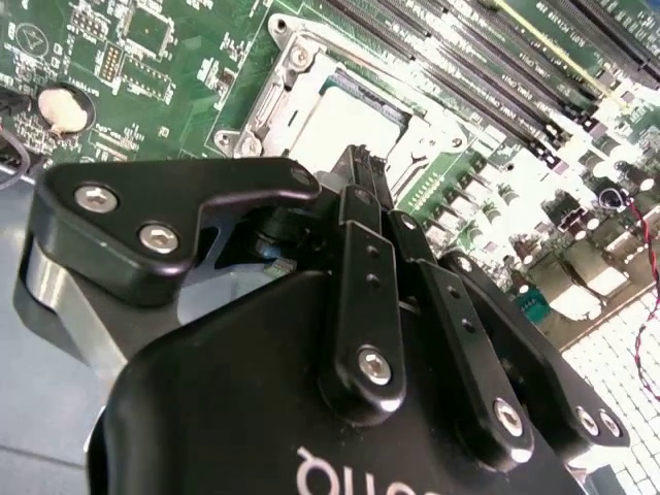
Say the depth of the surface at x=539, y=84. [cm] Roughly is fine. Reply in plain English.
Seen from the camera, the surface at x=539, y=84 lies at a depth of 18 centimeters.
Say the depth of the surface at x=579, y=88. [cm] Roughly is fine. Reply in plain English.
Seen from the camera, the surface at x=579, y=88 lies at a depth of 18 centimeters.
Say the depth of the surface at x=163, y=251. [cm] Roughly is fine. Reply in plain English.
Seen from the camera, the surface at x=163, y=251 lies at a depth of 7 centimeters.
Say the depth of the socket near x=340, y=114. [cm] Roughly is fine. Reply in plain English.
Seen from the camera, the socket near x=340, y=114 lies at a depth of 18 centimeters.
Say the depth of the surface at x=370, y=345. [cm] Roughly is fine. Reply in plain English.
Seen from the camera, the surface at x=370, y=345 lies at a depth of 7 centimeters.
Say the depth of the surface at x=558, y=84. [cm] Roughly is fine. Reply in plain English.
Seen from the camera, the surface at x=558, y=84 lies at a depth of 18 centimeters.
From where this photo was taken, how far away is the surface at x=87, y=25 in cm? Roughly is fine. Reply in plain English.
From where the picture was taken, the surface at x=87, y=25 is about 17 centimeters away.
